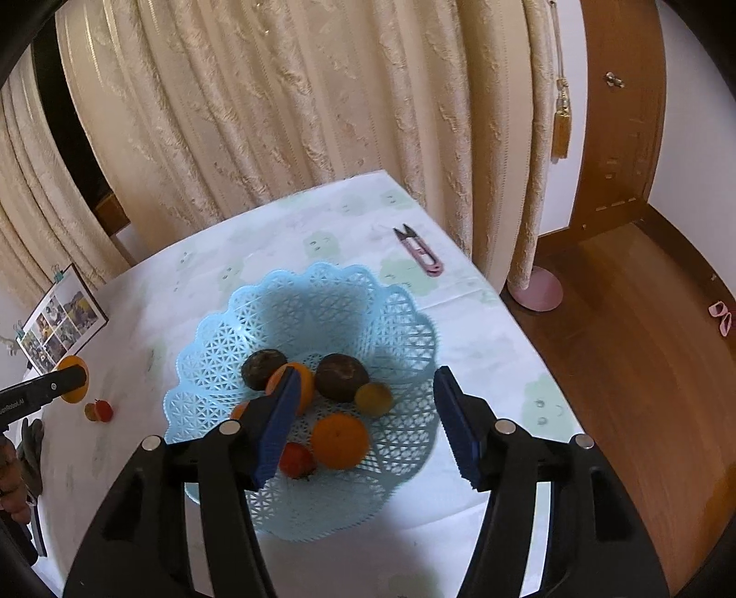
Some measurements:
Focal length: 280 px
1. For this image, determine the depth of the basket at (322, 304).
0.248 m
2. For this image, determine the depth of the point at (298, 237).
0.378 m
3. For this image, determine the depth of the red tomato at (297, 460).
0.164 m
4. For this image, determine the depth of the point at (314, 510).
0.129 m
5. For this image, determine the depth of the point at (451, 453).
0.169 m
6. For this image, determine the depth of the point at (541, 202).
0.730 m
